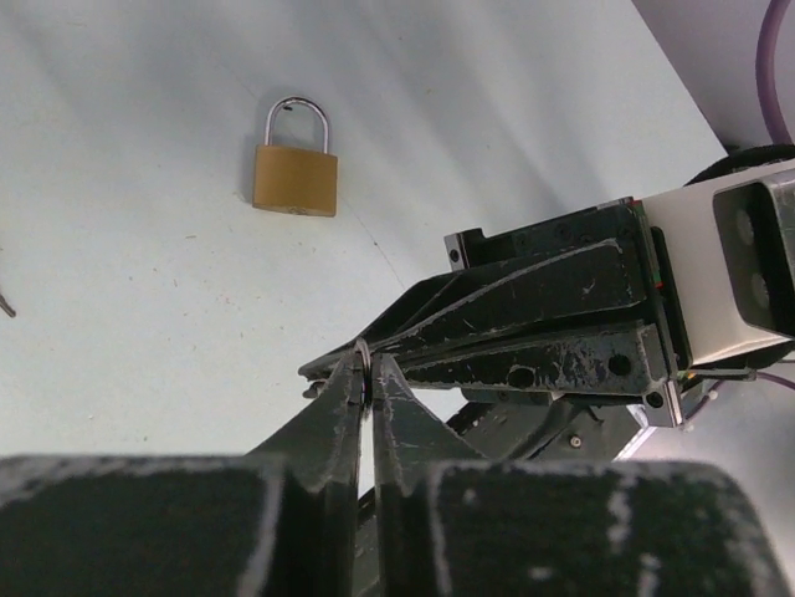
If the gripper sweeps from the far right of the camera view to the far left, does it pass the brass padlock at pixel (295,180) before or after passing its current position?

After

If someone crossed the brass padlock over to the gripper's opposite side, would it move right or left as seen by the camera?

Right

